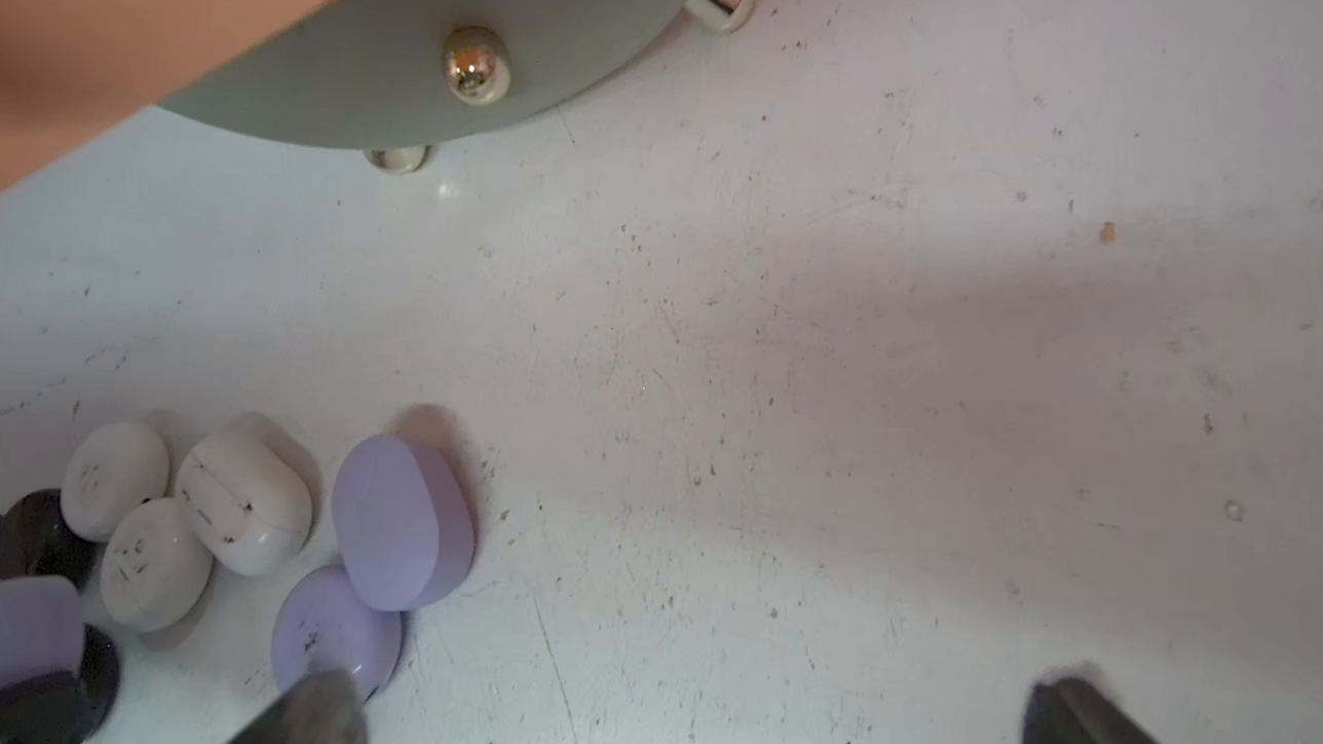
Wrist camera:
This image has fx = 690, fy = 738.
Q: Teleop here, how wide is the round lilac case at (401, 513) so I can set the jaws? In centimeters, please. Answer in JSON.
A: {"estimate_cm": 4.6}
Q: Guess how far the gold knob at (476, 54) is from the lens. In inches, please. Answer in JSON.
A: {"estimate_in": 9.1}
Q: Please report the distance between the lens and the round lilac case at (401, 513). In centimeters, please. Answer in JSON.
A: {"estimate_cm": 24.1}
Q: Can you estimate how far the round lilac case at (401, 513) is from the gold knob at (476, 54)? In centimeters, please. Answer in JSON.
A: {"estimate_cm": 14.8}
